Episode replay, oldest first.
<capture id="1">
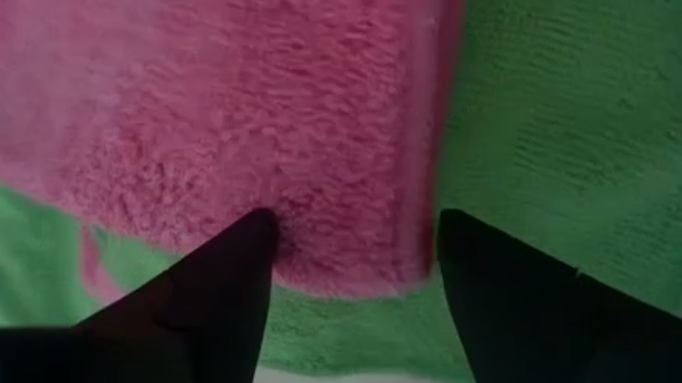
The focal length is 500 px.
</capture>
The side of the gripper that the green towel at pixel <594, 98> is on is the right.
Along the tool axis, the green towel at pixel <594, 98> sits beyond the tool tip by 0.7 cm.
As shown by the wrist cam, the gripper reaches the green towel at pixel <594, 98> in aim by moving up.
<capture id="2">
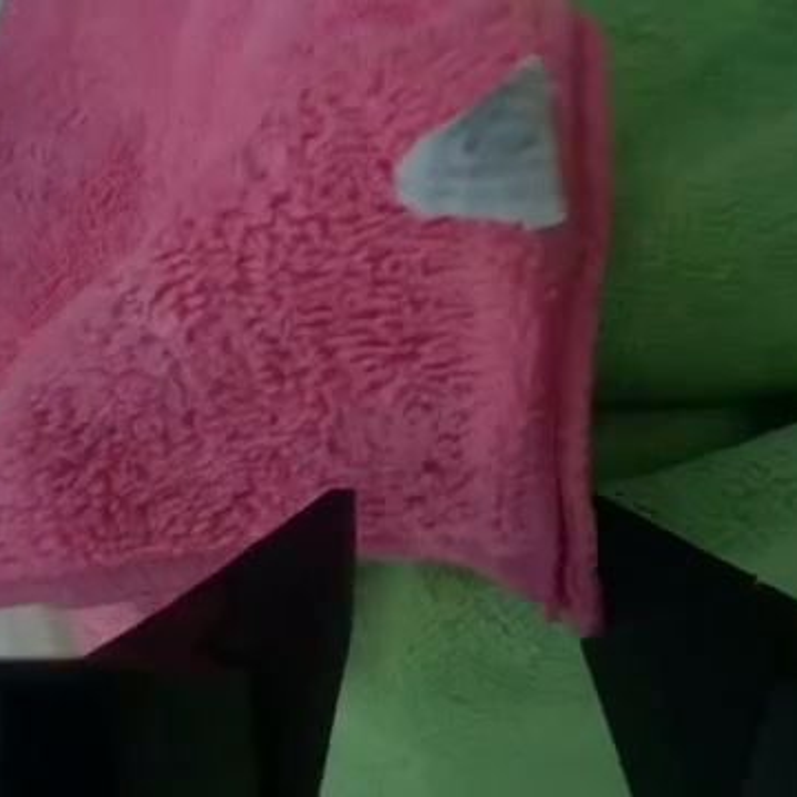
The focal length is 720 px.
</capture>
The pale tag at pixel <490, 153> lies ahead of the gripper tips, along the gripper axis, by 0.6 cm.
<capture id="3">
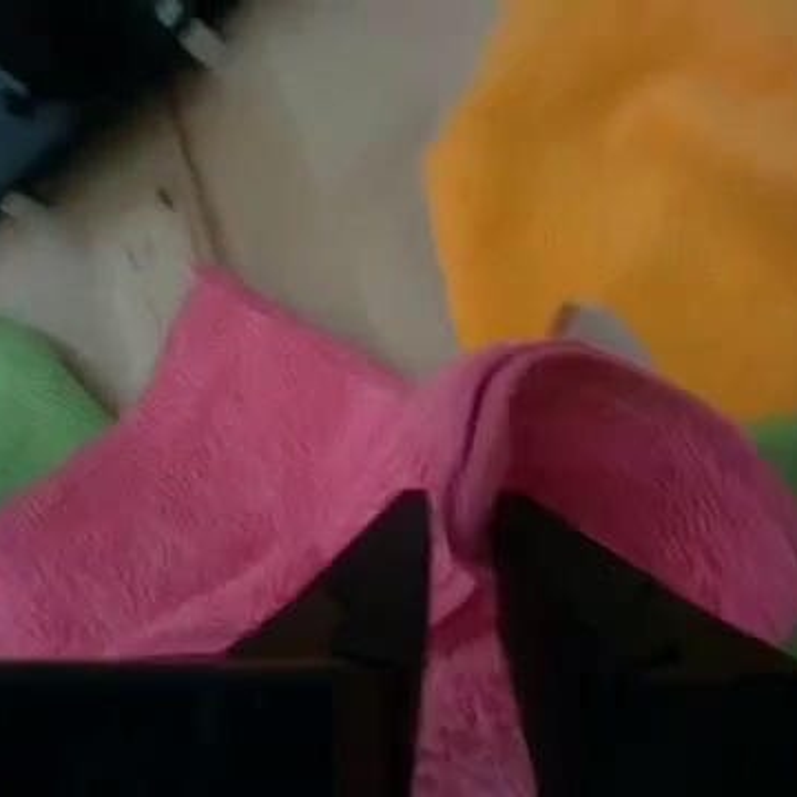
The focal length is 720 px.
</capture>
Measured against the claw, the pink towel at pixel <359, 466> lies left.
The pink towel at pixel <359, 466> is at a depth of 18.3 cm.
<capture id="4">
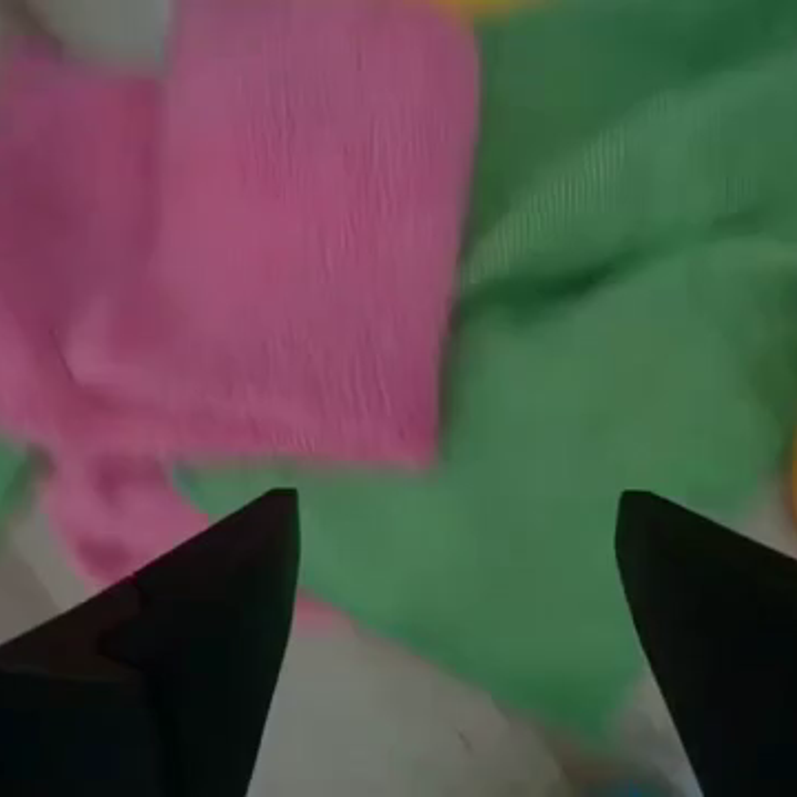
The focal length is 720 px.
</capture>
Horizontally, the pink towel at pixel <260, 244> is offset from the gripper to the left.
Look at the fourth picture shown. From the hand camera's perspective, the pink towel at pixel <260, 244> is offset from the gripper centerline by 2.8 cm up.
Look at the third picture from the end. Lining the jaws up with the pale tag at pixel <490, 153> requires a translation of 0.1 cm to the right and 5.4 cm up.
